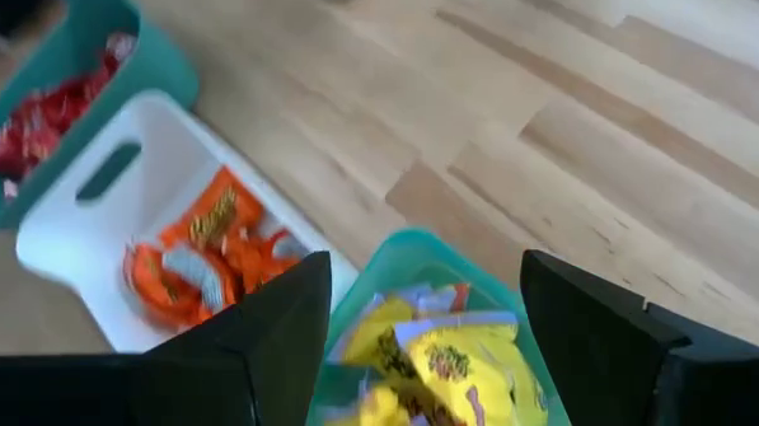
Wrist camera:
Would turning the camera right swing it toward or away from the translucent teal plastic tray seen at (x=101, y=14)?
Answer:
Away from.
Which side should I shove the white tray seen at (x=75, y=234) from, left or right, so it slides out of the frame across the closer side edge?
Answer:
Right.
